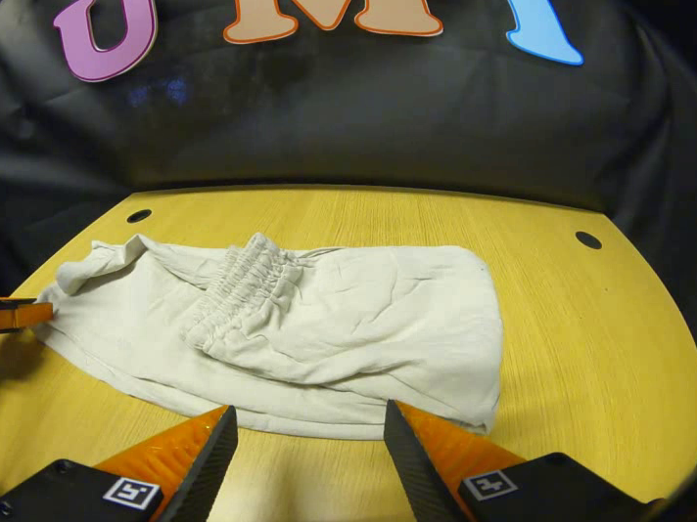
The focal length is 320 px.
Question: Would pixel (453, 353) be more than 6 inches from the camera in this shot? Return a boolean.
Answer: true

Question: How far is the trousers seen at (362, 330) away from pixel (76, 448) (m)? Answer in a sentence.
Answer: Between the trousers seen at (362, 330) and pixel (76, 448), the distance is 0.309 metres.

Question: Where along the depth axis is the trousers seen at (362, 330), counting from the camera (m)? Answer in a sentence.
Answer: Along the camera's viewing axis, the trousers seen at (362, 330) is 0.264 metres out.

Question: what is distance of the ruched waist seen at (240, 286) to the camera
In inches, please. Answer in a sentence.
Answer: Relative to the camera, the ruched waist seen at (240, 286) sits at a depth of 10.6 inches.

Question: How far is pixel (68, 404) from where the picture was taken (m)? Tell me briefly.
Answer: In camera coordinates, pixel (68, 404) has a depth of 0.193 metres.

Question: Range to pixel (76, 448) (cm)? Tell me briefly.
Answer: Along the camera's viewing axis, pixel (76, 448) is 15.5 centimetres out.

